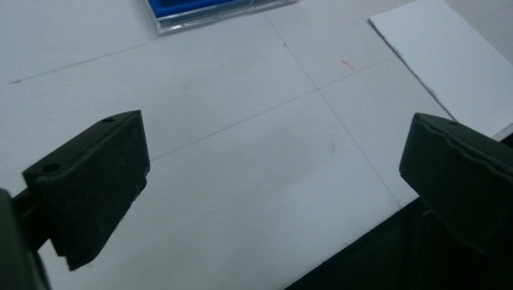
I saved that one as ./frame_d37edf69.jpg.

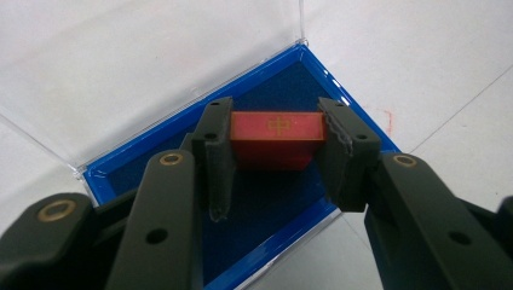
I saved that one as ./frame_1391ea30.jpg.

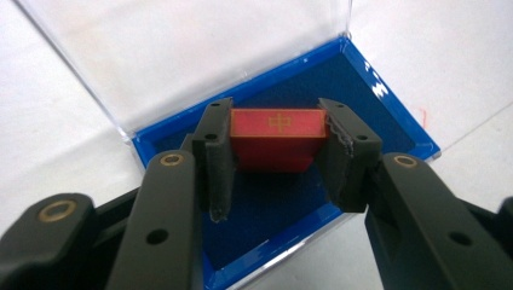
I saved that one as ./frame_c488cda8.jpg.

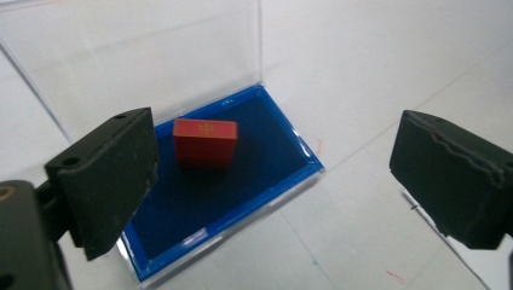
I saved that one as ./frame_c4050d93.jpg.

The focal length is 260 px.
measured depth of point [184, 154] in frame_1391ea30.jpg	78 mm.
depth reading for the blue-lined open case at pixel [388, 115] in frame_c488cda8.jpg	139 mm.
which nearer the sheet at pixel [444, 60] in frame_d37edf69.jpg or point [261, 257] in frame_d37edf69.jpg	Point [261, 257] in frame_d37edf69.jpg.
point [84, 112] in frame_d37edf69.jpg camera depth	174 mm.
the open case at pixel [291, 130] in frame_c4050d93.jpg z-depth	195 mm.
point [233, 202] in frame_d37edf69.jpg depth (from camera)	165 mm.
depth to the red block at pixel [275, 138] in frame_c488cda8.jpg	95 mm.
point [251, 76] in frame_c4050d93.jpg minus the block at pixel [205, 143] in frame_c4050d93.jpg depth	90 mm.
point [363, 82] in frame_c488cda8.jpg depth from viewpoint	145 mm.
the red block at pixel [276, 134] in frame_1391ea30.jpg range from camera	95 mm.
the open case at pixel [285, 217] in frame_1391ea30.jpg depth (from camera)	118 mm.
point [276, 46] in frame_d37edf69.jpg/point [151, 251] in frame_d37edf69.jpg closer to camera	Point [151, 251] in frame_d37edf69.jpg.
